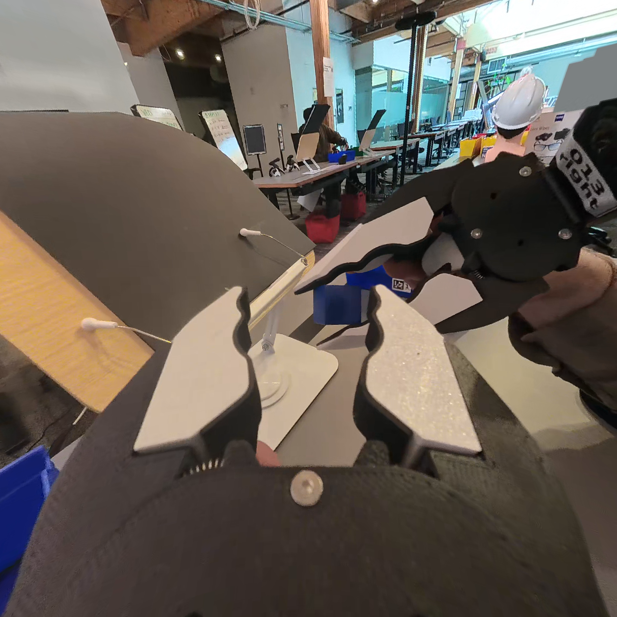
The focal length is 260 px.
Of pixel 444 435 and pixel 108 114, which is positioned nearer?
pixel 444 435

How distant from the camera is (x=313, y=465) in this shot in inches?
12.17

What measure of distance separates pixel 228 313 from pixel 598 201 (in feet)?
0.574

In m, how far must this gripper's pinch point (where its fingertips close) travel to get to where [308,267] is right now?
0.250

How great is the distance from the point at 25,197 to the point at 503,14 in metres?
7.594

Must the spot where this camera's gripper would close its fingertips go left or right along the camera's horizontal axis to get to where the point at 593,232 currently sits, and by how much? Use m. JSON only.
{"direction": "right", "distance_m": 1.757}

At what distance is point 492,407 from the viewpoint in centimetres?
6.8

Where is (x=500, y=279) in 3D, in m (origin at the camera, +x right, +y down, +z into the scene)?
(0.109, -0.016, 0.147)

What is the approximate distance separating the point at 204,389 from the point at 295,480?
0.036 m

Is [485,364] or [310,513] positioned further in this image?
[485,364]

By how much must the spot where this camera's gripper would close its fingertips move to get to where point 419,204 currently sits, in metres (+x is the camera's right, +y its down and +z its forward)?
(0.068, -0.054, 0.016)

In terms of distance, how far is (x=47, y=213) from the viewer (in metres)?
0.227

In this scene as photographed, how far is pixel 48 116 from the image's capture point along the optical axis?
0.343m

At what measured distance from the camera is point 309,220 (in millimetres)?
2841

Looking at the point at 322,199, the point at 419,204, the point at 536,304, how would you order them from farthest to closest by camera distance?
the point at 322,199 → the point at 536,304 → the point at 419,204

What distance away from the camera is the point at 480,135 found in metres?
1.924

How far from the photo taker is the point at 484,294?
14.8cm

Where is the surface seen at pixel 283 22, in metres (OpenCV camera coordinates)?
(-0.467, -5.349, 4.849)

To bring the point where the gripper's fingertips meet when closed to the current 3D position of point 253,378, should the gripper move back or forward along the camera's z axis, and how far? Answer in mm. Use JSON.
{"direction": "back", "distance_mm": 67}

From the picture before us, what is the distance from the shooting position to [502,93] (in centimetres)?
138.3

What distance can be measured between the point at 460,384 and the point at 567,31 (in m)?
7.590

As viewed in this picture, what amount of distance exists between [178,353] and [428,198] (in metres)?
0.160

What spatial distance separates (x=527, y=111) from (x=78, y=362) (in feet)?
6.384

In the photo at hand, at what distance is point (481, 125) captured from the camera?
16.325 ft

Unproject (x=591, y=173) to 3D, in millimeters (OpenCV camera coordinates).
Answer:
(125, -60, 114)

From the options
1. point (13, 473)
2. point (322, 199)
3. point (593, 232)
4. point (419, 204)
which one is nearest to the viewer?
point (419, 204)

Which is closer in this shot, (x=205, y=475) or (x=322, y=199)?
(x=205, y=475)
